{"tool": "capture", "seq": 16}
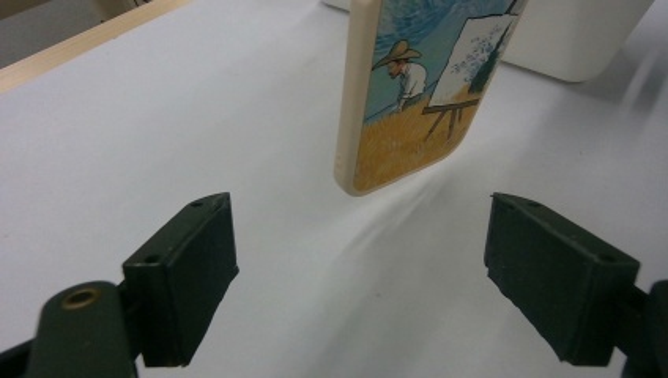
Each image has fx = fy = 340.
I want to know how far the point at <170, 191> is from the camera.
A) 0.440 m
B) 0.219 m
B
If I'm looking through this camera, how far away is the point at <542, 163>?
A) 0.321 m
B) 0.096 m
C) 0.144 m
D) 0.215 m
D
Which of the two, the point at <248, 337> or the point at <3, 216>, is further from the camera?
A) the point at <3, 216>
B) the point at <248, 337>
A
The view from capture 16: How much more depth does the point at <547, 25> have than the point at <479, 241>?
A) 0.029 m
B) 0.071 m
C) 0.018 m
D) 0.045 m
D
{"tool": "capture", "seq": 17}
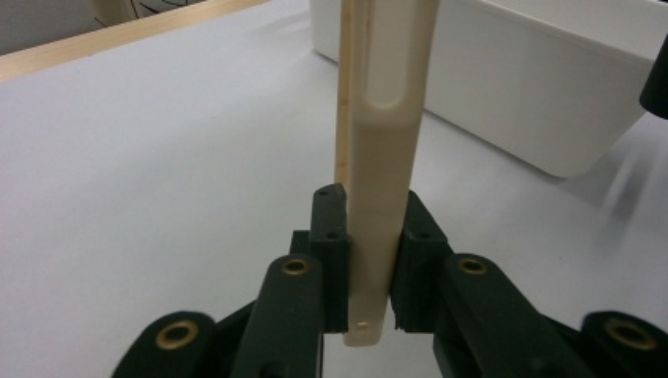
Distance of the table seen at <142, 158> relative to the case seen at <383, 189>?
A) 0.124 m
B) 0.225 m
B
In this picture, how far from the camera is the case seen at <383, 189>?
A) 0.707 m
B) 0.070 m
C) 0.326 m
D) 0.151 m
B
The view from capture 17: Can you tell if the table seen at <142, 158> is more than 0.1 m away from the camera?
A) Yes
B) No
A
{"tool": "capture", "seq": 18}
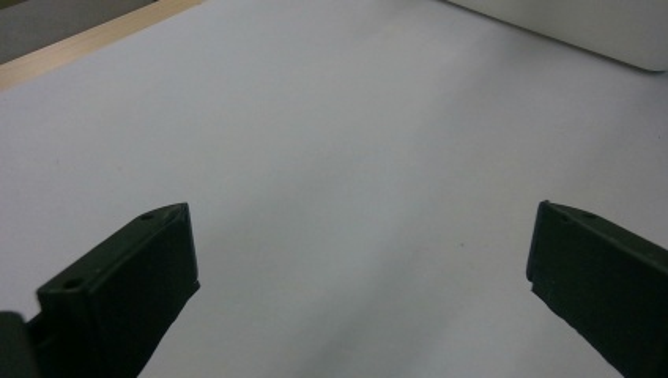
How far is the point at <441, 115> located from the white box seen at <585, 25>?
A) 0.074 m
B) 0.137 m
B
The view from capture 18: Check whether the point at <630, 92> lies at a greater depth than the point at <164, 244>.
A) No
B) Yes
B
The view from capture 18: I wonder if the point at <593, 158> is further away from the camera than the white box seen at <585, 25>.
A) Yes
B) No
B
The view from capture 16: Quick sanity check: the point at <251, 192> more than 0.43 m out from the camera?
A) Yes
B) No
B
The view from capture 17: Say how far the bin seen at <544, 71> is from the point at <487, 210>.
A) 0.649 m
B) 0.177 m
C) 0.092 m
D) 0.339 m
C
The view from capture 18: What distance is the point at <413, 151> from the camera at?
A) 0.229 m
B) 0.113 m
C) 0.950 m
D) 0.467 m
A
